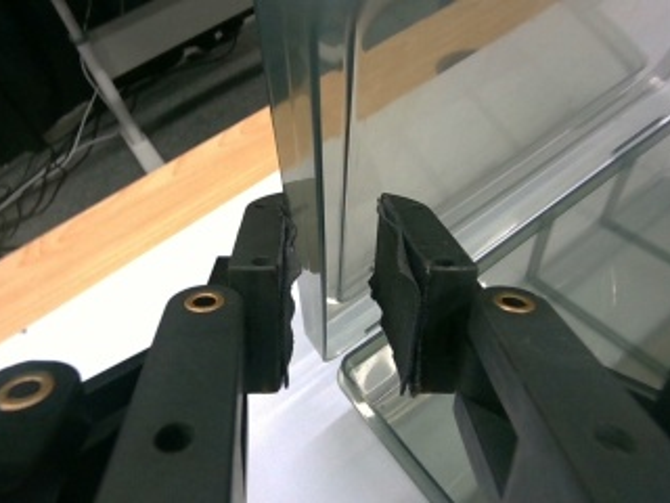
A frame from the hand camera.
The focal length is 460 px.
the spot at pixel (x=237, y=327) z-depth:
7.0 centimetres
estimated 3D distance, the spot at pixel (x=220, y=195) to the spot at pixel (x=237, y=327):
25.0 centimetres
the spot at pixel (x=38, y=72) depth (from camera):
158.6 centimetres
deeper of the spot at pixel (x=252, y=156) and the spot at pixel (x=557, y=302):
The spot at pixel (x=252, y=156)
measured depth of the spot at pixel (x=86, y=422):
6.3 centimetres
depth of the spot at pixel (x=220, y=195):
30.7 centimetres
